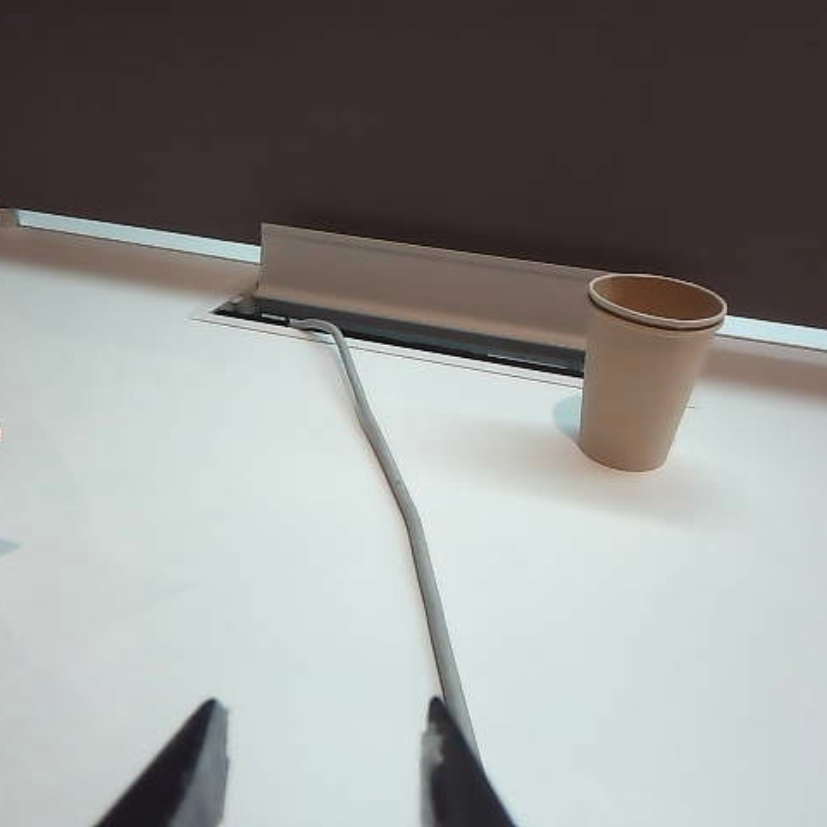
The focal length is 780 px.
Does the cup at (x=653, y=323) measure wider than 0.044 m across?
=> yes
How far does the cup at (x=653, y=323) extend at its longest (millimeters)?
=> Best guess, 114 mm.
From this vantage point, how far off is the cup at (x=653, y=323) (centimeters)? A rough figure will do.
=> About 41 cm from the camera.
